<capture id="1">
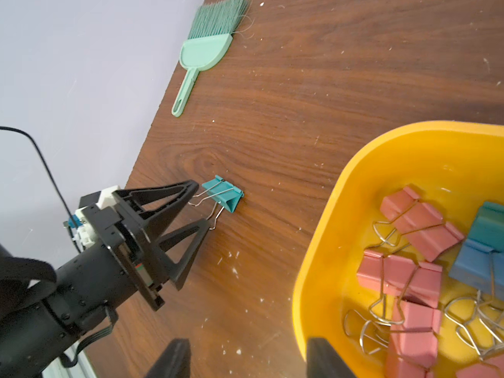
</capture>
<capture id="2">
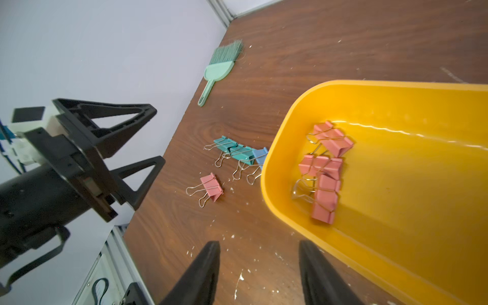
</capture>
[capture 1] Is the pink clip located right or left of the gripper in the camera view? right
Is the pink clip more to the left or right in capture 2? right
